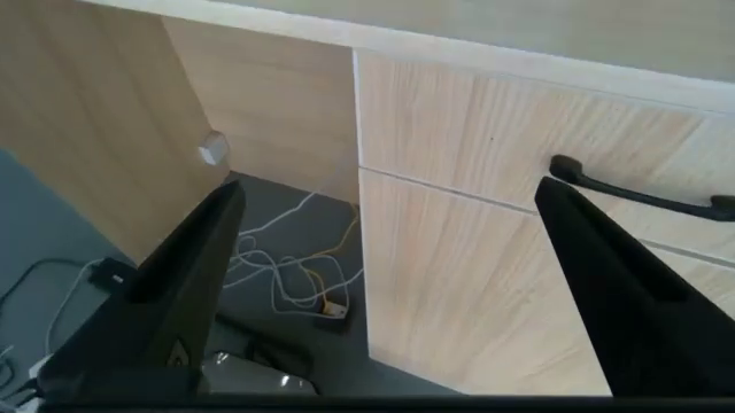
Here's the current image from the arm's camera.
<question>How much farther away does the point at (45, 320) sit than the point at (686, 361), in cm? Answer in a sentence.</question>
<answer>The depth gap between the point at (686, 361) and the farther point at (45, 320) is 99.1 centimetres.</answer>
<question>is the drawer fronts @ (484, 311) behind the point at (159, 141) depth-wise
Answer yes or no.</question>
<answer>No</answer>
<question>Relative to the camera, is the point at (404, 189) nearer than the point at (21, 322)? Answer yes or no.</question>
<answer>Yes</answer>
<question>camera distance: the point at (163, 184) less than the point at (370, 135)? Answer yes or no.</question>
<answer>No</answer>
